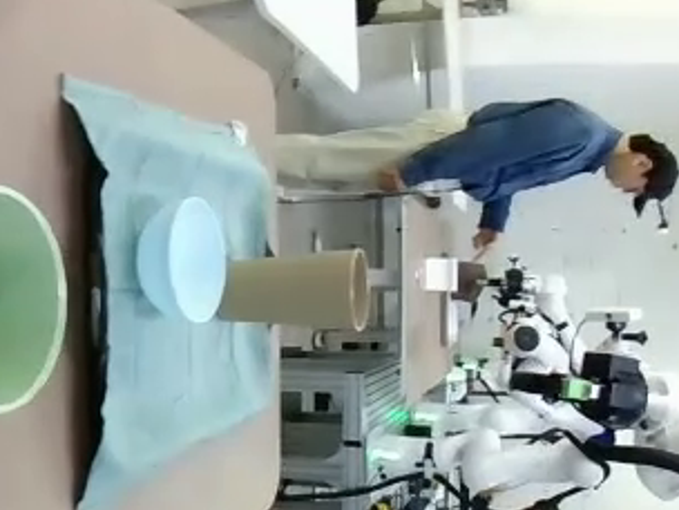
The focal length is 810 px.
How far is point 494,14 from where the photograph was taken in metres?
5.454

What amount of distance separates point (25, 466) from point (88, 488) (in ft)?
0.240

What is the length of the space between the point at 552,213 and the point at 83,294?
18.340 ft

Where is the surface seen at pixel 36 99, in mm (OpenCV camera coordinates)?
(-258, -141, 666)

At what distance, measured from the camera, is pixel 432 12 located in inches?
211.72

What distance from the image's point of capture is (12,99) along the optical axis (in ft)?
2.051

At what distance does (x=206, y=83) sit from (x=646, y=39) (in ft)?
15.586

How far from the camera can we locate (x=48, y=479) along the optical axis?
67.4 centimetres

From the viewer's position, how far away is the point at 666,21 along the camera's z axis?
504.1cm

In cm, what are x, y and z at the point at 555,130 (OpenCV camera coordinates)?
(82.7, -48.5, 302.6)

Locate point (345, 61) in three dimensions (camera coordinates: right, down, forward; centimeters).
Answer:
(1.9, -44.1, 181.8)

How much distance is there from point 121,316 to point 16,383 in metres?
0.375

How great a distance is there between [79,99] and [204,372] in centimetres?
34.6

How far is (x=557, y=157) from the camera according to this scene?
9.993ft

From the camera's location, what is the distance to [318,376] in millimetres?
3116

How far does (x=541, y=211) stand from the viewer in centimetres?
599.5

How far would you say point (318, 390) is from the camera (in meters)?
3.112

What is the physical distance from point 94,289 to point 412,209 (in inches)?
92.26
